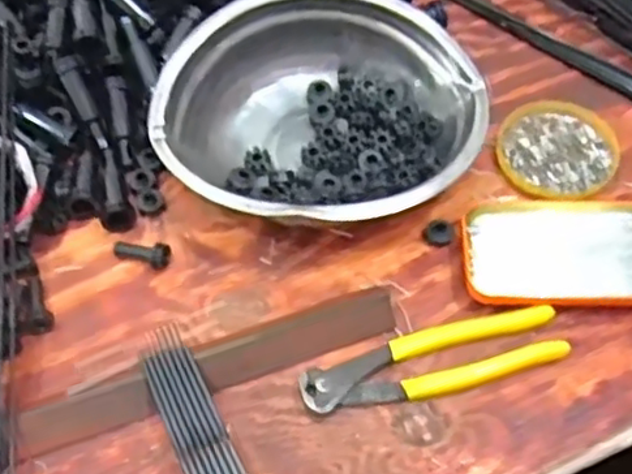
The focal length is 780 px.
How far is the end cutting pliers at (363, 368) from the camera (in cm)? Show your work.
Opposite edges: (301, 375), (551, 320)
Actual size parallel to the image plane ≈ 15.6 cm
Apparent size = sqrt((551 - 301)^2 + (375 - 320)^2) = 256 px
Depth = focal length * actual size / apparent size = 780 * 15.6 / 256 = 47.5 cm
